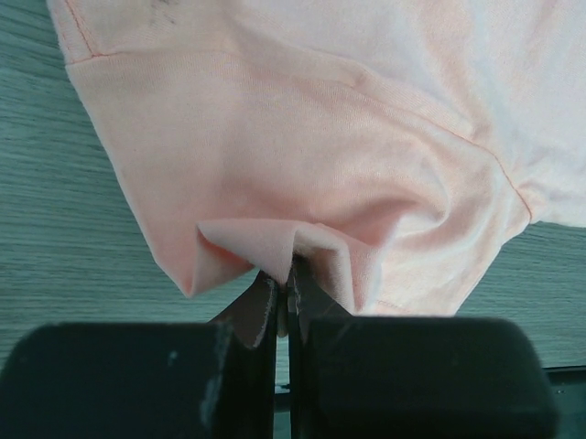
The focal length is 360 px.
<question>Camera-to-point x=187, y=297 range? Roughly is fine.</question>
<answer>15 centimetres.</answer>
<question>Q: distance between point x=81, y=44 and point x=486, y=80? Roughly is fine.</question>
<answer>15 centimetres.</answer>
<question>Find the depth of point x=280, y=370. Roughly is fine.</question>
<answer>18 centimetres.</answer>
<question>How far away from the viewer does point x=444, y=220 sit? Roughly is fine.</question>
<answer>17 centimetres.</answer>
